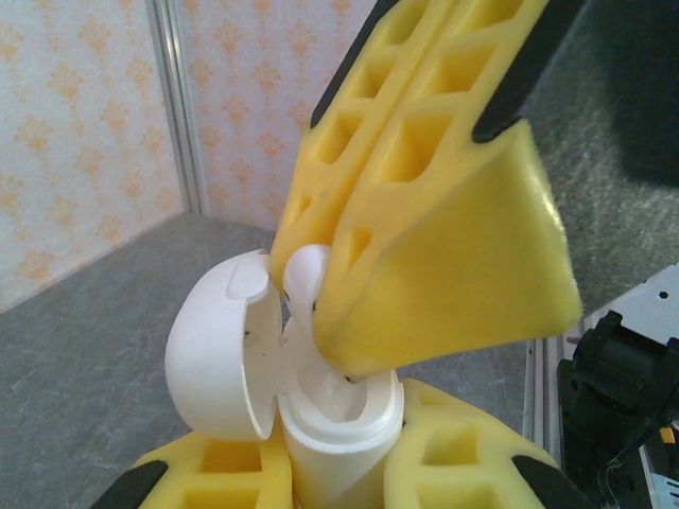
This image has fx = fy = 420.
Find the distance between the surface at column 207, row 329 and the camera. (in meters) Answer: About 0.060 meters
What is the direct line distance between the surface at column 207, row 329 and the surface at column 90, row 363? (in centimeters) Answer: About 55.3 centimeters
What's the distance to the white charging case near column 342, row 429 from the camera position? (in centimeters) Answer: About 6.0 centimeters
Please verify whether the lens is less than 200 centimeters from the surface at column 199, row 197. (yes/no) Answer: Yes
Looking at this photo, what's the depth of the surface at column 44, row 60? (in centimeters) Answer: About 59.7 centimeters
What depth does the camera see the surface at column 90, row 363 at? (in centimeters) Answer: About 51.7 centimeters
